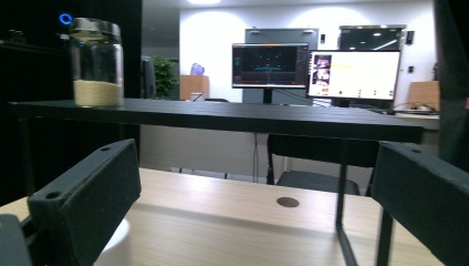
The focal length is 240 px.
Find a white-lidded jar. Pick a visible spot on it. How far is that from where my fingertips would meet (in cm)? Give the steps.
Where the fingertips would meet: pixel (252, 146), depth: about 11.2 cm
White-lidded jar: pixel (96, 51), depth: about 28.9 cm
Ahead = object depth - fingertip depth = 28.9 - 11.2 = 17.7 cm
Right of the fingertips: about -17.5 cm
Down from the fingertips: about -10.4 cm
Straight-line distance = sqrt(ahead^2 + right^2 + down^2) = sqrt(17.7^2 + (-17.5)^2 + (-10.4)^2) = 27.0 cm
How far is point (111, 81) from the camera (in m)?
0.306
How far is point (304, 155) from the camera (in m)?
0.996
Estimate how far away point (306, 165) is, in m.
1.515
